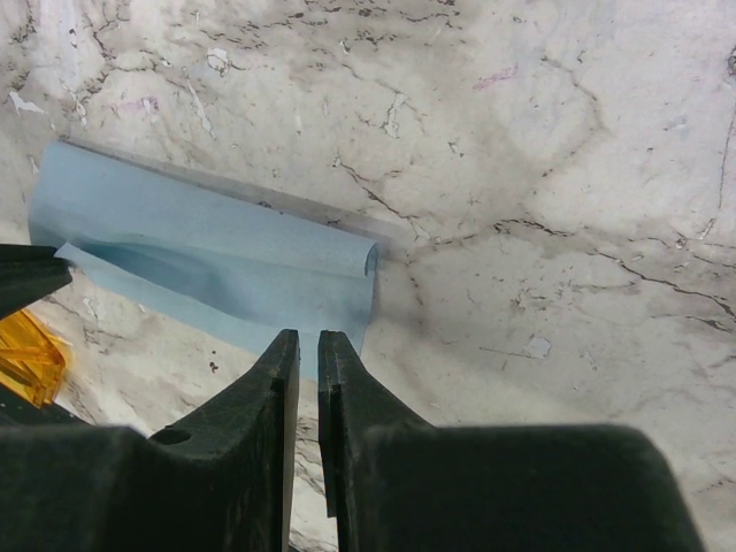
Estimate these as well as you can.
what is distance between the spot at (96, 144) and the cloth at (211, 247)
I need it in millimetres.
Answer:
64 mm.
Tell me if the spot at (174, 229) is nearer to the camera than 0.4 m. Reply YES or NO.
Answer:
YES.
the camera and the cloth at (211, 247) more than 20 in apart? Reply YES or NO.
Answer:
NO.
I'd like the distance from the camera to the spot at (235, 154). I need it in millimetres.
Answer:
162 mm.
